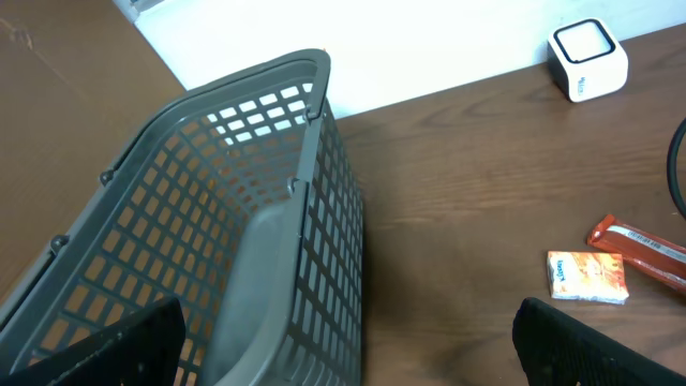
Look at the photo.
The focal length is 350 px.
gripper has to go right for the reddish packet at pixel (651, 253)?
Yes

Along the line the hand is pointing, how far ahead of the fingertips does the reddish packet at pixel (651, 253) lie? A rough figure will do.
~25 cm

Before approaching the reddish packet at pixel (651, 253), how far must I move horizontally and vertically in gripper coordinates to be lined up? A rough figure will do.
Right by 34 cm and down by 16 cm

